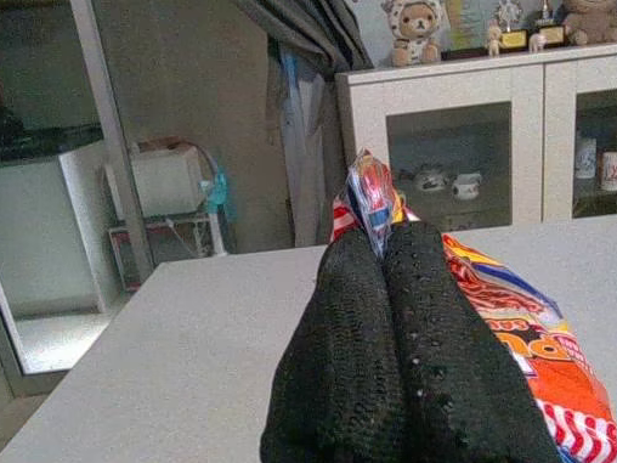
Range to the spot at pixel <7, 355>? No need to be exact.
About 1320 mm.
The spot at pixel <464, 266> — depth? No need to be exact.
About 150 mm.
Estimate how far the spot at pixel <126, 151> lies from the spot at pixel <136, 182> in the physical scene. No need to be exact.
About 90 mm.
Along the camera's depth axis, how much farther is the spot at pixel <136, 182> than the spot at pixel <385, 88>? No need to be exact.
About 428 mm.
